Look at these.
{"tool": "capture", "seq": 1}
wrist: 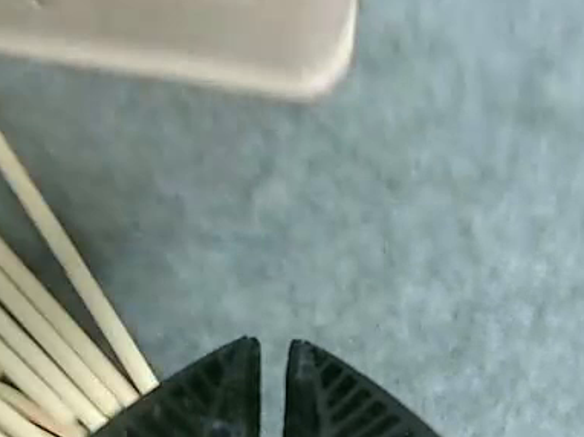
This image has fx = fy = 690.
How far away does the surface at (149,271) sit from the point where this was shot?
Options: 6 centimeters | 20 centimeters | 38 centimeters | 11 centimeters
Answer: 20 centimeters
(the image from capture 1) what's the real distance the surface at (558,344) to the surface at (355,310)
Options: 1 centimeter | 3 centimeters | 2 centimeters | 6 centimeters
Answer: 6 centimeters
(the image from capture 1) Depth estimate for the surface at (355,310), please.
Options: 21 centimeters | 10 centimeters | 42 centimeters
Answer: 21 centimeters
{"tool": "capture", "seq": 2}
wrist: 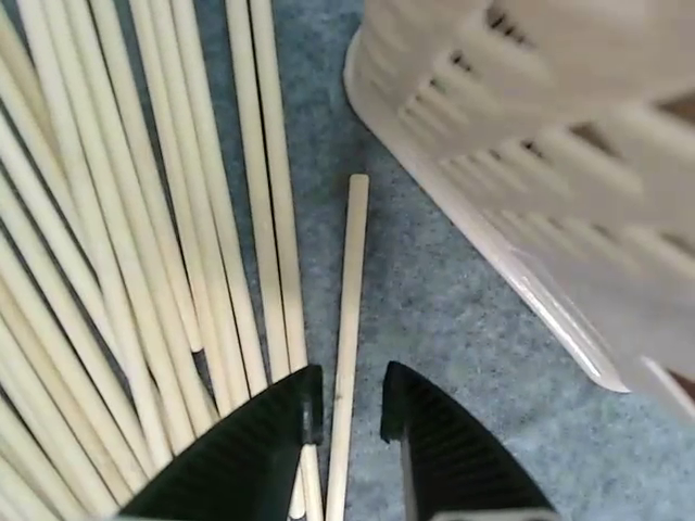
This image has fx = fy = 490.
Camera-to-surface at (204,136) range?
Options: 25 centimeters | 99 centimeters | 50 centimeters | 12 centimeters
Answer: 12 centimeters
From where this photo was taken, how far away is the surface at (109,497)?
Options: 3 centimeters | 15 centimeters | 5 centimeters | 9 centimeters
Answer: 15 centimeters
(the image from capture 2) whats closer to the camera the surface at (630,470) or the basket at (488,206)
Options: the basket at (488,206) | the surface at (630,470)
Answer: the basket at (488,206)
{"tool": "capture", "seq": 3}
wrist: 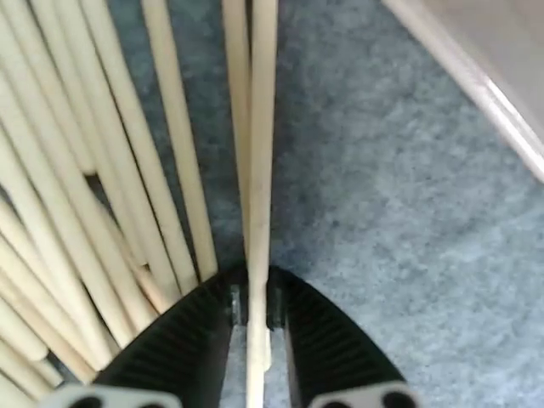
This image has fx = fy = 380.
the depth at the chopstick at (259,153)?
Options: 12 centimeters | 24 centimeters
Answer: 12 centimeters
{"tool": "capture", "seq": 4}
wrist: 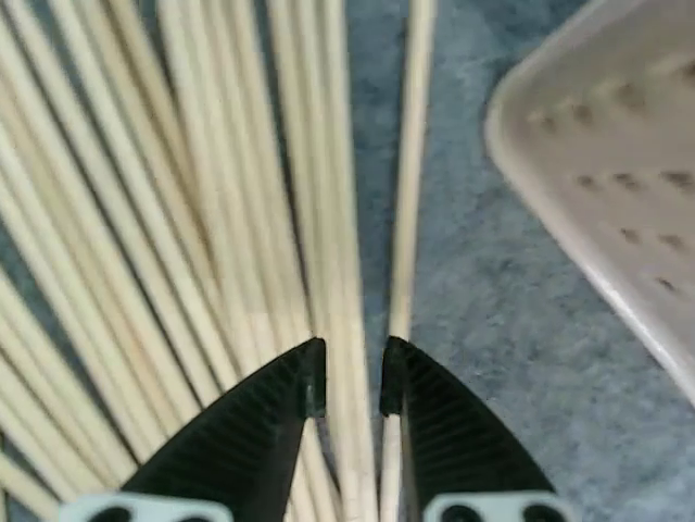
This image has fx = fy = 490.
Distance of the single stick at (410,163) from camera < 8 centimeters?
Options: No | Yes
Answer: No
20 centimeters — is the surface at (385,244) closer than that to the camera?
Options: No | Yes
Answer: Yes
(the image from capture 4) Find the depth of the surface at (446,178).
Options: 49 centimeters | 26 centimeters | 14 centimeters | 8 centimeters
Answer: 14 centimeters
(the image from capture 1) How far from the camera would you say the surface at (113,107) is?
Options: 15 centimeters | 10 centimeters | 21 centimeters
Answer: 21 centimeters
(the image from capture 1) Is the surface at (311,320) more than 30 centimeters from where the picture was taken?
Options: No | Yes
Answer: No
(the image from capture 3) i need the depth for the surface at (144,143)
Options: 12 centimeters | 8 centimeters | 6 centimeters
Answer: 12 centimeters
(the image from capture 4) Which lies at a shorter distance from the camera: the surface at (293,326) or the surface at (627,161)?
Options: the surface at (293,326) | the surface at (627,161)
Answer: the surface at (627,161)
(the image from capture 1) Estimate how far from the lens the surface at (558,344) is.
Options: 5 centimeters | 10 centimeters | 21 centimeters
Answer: 21 centimeters
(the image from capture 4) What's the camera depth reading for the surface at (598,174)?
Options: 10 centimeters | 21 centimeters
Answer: 10 centimeters
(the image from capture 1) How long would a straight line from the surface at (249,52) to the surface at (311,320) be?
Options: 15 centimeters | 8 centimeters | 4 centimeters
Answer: 8 centimeters
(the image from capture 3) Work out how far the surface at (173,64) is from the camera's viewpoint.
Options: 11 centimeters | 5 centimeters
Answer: 11 centimeters
